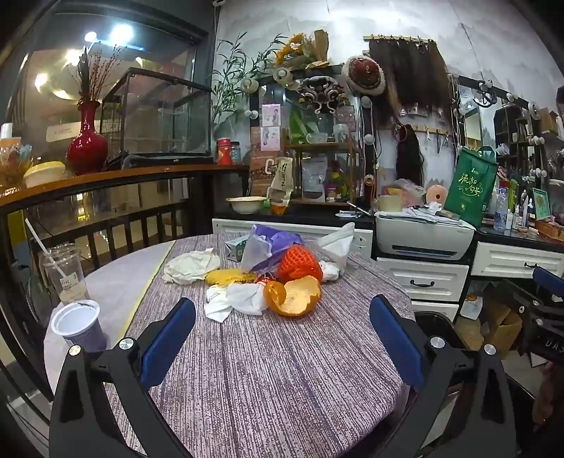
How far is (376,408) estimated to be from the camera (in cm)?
14.9

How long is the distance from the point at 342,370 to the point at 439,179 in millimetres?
1188

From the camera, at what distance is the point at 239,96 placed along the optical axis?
4.117 feet

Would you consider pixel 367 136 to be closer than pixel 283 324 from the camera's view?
No

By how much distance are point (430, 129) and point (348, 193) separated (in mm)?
638

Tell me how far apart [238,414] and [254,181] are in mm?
1212

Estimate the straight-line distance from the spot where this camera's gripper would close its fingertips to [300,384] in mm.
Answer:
143

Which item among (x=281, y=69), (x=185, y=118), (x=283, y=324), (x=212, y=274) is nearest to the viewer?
(x=283, y=324)

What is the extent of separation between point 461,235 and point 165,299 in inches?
36.59

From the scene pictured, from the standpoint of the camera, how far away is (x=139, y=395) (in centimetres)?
4.1

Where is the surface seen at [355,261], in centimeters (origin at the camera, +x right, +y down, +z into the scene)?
(18.5, 6.3, 52.7)

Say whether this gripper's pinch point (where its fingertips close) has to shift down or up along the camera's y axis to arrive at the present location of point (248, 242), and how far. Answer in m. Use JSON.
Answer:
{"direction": "up", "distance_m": 0.025}

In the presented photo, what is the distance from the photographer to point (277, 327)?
0.975 feet

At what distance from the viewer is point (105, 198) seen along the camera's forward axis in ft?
3.333

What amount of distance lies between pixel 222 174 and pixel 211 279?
1.299m

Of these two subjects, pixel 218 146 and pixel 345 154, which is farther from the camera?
pixel 218 146

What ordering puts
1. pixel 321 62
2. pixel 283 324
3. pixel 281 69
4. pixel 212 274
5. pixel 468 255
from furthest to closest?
1. pixel 281 69
2. pixel 321 62
3. pixel 468 255
4. pixel 212 274
5. pixel 283 324

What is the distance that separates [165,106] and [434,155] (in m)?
1.609

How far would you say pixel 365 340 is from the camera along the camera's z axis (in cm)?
25.5

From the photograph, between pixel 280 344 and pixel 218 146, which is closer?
pixel 280 344

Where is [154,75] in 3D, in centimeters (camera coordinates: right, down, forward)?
(-65.3, -82.2, 72.5)

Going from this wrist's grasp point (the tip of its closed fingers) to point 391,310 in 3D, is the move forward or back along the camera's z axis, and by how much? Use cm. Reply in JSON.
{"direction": "back", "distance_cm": 4.2}

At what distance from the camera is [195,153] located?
1.080 meters

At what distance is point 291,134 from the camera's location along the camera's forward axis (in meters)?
1.012

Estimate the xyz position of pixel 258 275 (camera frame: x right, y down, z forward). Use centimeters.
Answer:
(-4.4, 7.0, 38.3)

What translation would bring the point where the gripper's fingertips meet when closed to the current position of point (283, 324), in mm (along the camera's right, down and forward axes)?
(1, 96, 174)

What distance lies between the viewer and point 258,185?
1241 mm
